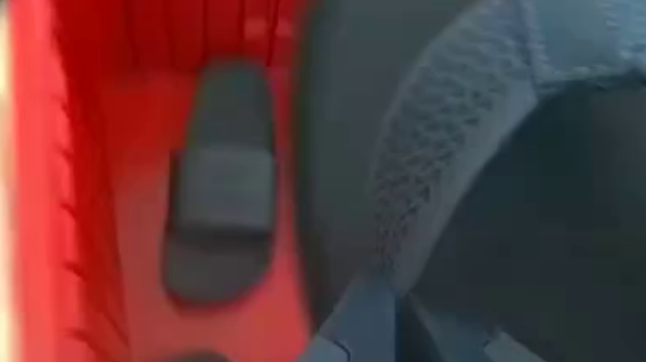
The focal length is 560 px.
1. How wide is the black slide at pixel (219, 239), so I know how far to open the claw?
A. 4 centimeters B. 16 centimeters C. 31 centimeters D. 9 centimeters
D
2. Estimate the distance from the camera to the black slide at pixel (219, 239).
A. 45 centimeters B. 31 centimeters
A
